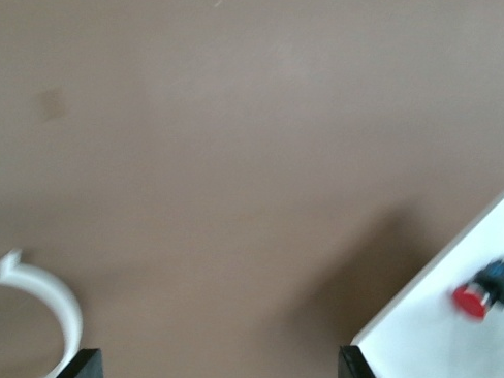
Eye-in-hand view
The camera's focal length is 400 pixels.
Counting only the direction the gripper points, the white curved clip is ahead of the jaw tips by 0.272 meters.
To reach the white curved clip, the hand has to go left.
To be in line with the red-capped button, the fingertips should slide 0.247 meters to the right.
